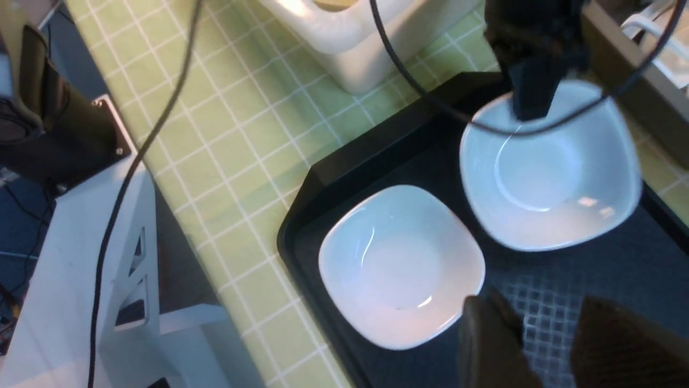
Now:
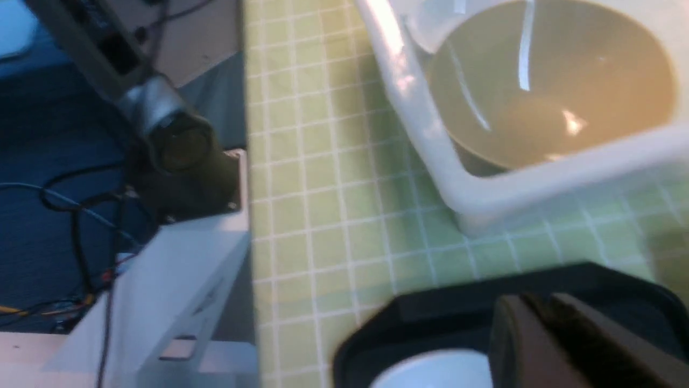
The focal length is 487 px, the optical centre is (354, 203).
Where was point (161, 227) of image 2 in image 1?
[57, 200]
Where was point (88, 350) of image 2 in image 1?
[36, 348]
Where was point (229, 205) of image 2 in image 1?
[117, 151]
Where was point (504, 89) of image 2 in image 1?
out of view
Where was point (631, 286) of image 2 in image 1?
[503, 79]
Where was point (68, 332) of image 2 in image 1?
[5, 353]
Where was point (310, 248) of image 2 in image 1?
[215, 161]
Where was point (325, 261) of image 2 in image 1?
[235, 166]
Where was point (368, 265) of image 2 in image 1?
[276, 154]
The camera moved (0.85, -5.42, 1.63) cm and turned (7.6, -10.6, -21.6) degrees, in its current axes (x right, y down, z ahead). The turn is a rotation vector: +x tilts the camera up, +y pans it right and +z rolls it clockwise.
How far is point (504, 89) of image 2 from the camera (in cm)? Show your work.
In image 1: out of view, so can't triangulate
Estimated depth ~ 53.7 cm
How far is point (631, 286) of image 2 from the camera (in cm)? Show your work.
In image 1: (503, 79)
Lens distortion: small
With the camera's turn undone = (503, 79) rotated by (-7.6, 10.6, 21.6) degrees = (630, 222)
Shift in y = 222 - 286 = -64 px
Pixels from centre = 222 - 203 = 19 px
Depth = (focal length * move down - pixels from centre * move ahead) / shift = (487 * (-5.42) - 19 * 1.63) / (-64) = (-2639.54 - 30.97) / (-64) = -2670.51 / (-64) = 41.7 cm
